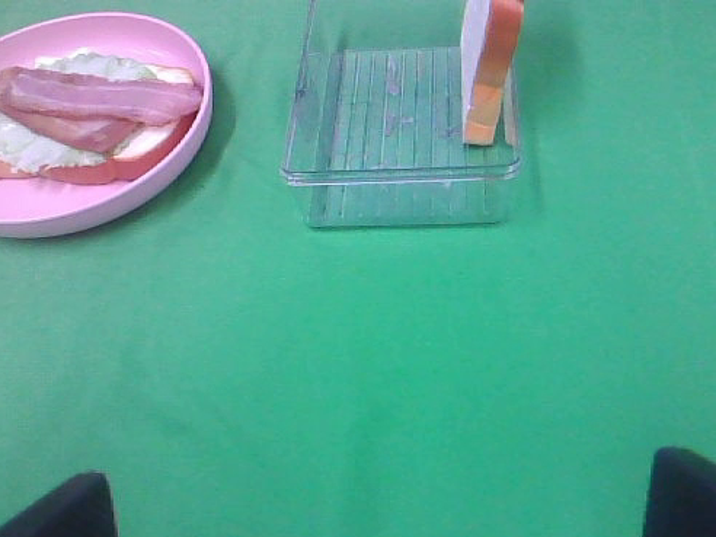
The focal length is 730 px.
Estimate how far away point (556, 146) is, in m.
0.451
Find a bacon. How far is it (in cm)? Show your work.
Location: (154, 102)
Endpoints: (5, 89), (198, 106)
Apparent span = √((198 − 5)² + (106 − 89)²) = 194 px
Actual span ≈ 12.9 cm
Distance = focal length × actual span ÷ apparent span = 730 × 12.9 ÷ 194 = 48.5 cm
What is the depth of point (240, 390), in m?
0.374
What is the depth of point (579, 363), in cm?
36.4
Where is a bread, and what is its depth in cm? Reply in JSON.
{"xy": [485, 42], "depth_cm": 39.7}
